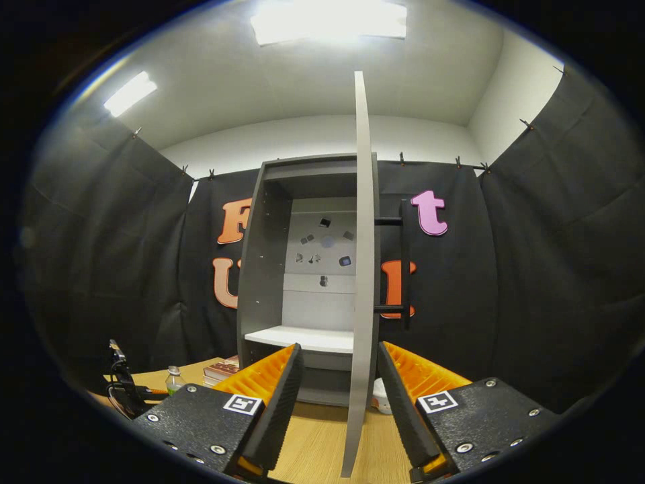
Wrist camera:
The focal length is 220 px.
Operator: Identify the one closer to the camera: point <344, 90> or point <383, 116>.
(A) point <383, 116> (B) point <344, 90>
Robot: (B)
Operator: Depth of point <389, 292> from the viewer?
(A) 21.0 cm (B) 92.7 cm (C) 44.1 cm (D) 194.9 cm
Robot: (B)
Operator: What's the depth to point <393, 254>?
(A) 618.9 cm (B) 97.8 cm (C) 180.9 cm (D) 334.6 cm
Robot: (B)
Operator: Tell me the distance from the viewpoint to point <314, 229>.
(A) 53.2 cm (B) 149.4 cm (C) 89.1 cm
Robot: (C)
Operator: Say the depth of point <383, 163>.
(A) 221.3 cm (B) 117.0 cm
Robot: (B)
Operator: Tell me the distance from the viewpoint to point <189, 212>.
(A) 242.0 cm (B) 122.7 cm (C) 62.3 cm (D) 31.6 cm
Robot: (B)
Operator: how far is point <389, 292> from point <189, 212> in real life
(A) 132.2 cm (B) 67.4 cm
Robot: (A)
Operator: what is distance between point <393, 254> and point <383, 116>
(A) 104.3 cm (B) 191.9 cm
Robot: (B)
